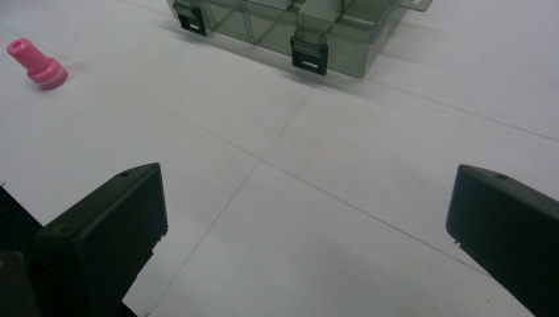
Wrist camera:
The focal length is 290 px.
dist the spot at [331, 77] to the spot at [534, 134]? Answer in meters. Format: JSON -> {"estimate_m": 0.130}
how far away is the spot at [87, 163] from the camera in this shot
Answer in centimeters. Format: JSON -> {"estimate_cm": 20.4}
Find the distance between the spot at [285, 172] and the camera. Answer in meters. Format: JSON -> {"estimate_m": 0.179}
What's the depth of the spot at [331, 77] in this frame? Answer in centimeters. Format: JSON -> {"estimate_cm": 21.3}
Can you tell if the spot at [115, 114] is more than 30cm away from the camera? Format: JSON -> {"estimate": false}
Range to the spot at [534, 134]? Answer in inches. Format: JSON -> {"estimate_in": 6.7}
